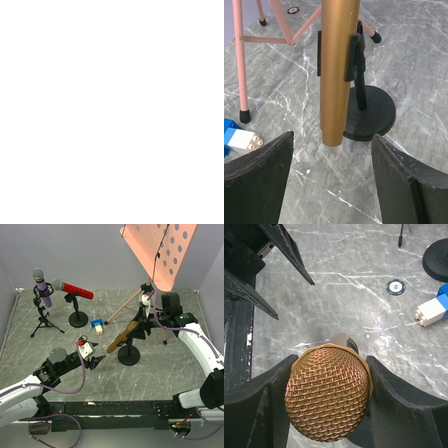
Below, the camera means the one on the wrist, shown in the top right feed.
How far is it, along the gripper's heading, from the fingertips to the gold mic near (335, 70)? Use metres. 0.07 metres
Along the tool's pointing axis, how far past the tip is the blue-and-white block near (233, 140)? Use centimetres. 10 centimetres
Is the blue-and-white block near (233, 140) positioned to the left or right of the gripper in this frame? left
